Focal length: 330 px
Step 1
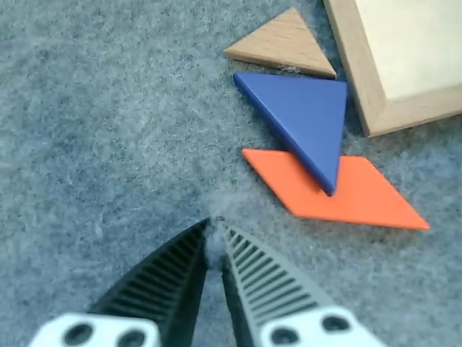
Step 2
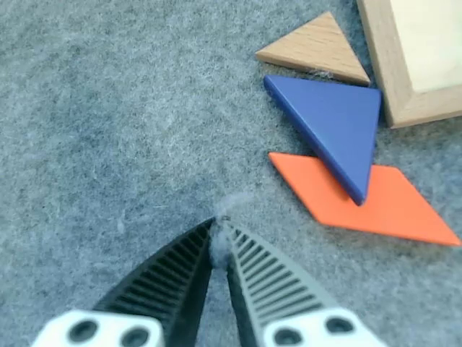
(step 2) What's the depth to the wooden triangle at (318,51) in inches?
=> 5.2 inches
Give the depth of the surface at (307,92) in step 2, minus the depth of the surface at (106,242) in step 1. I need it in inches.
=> -0.8 inches
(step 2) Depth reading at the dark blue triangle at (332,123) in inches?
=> 4.8 inches
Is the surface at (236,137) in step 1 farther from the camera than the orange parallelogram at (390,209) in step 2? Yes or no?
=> yes
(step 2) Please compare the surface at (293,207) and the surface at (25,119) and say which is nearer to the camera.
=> the surface at (293,207)
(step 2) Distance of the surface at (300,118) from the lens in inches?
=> 5.0 inches
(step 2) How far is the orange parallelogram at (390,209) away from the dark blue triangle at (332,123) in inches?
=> 1.5 inches
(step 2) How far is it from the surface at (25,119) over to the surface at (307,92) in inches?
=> 5.8 inches
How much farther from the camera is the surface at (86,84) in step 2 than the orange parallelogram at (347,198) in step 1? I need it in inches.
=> 1.9 inches
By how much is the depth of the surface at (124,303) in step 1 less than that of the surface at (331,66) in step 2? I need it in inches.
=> 1.7 inches
